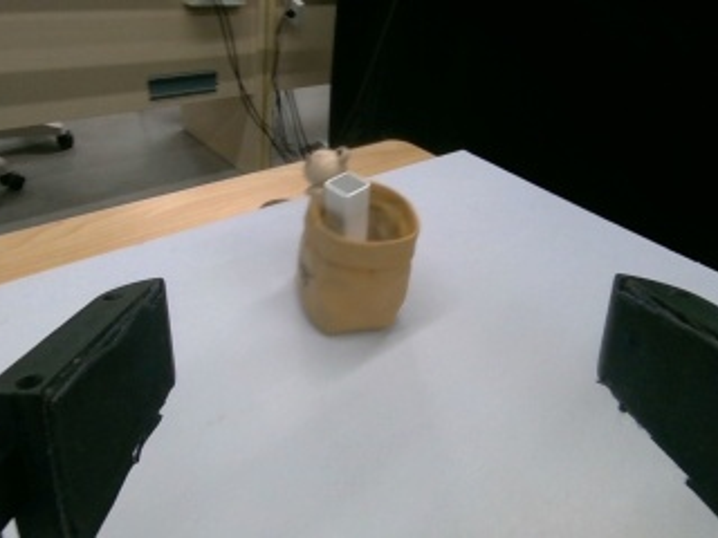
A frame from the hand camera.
**Which of these is closer to the viewer: the spot at x=375, y=45 or the spot at x=591, y=480?**
the spot at x=591, y=480

**closer to camera: the spot at x=5, y=211 or the spot at x=420, y=471?**
the spot at x=420, y=471

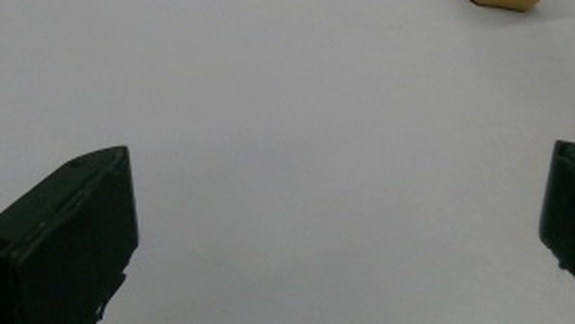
**Which of these is closer to the viewer: the spot at x=145, y=162 or the spot at x=139, y=1?**
the spot at x=145, y=162

**closer to camera: the spot at x=212, y=105 or the spot at x=151, y=306?**
the spot at x=151, y=306

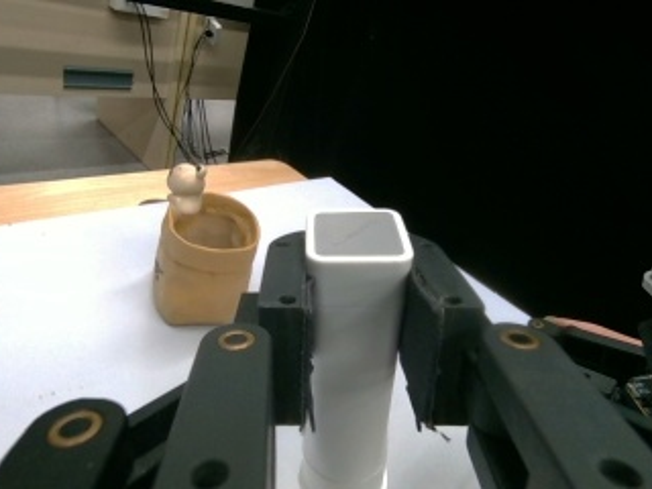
**closer to camera: the spot at x=412, y=371 or the spot at x=111, y=155?**
the spot at x=412, y=371

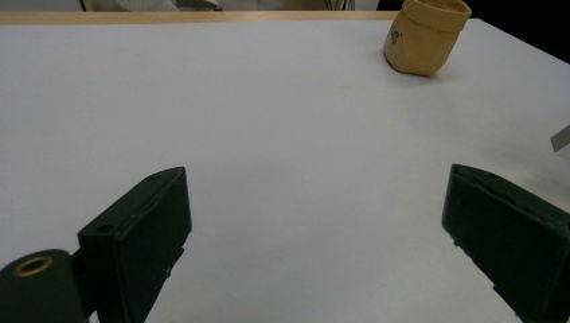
**closer to camera: the spot at x=190, y=162 or the spot at x=137, y=290?**
the spot at x=137, y=290

